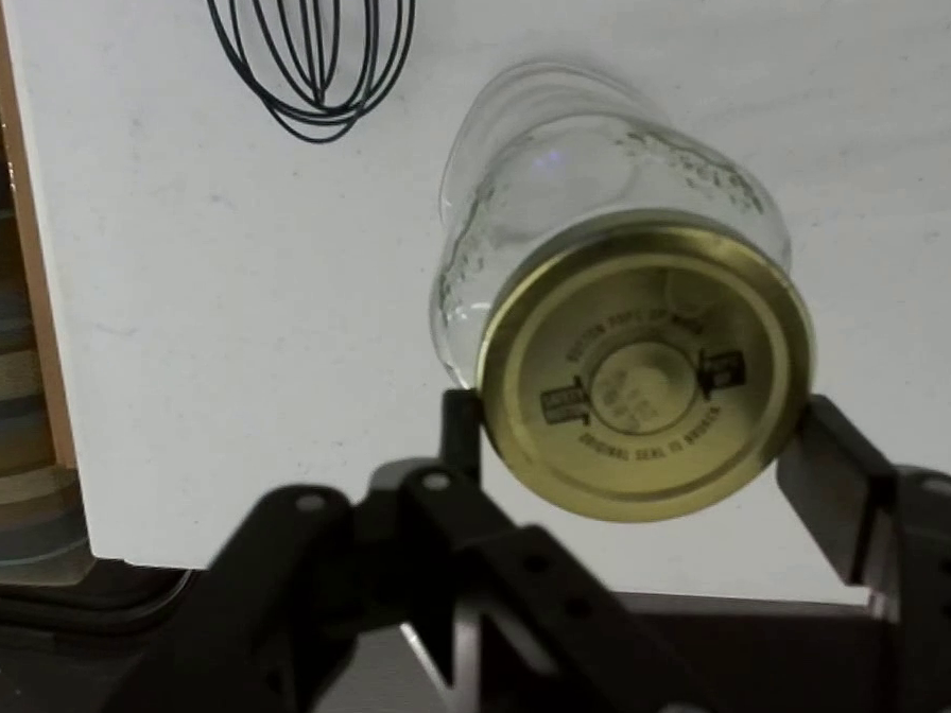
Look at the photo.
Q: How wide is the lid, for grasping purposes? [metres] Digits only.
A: 0.064
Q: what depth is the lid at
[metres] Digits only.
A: 0.149
